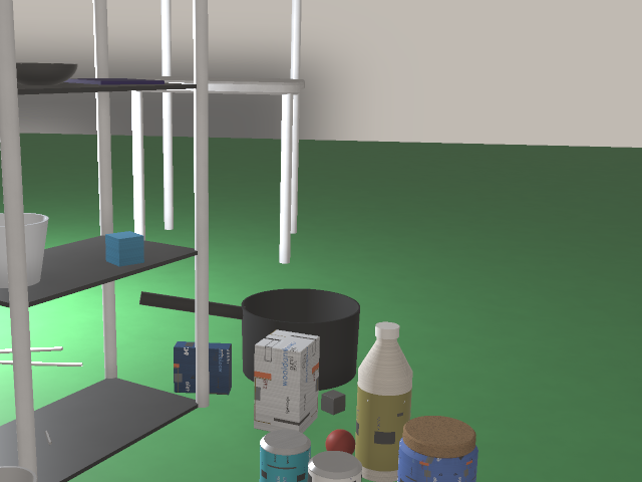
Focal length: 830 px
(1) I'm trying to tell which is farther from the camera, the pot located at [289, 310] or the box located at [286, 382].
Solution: the pot
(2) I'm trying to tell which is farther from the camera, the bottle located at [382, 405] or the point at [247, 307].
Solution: the point at [247, 307]
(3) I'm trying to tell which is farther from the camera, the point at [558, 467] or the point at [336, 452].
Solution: the point at [558, 467]
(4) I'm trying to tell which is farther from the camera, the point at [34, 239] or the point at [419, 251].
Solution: the point at [419, 251]
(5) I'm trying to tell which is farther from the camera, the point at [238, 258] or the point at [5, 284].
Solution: the point at [238, 258]
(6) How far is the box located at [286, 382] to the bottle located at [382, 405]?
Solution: 17.7 centimetres
